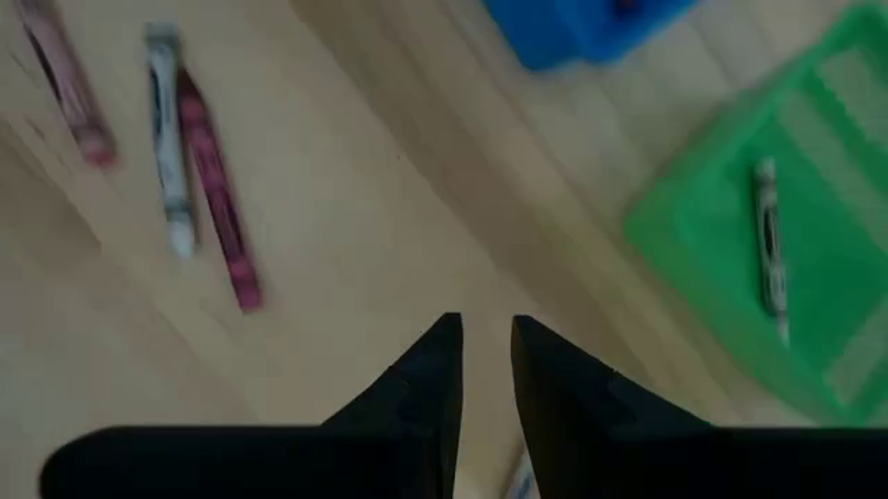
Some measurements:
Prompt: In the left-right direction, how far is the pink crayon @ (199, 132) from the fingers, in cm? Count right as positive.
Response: -10.2

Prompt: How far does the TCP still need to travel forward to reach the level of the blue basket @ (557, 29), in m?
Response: 0.062

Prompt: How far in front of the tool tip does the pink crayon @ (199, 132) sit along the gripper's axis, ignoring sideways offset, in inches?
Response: 2.9

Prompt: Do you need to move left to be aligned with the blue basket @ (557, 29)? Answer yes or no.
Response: no

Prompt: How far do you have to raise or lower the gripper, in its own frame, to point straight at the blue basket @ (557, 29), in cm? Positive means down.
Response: -7.2

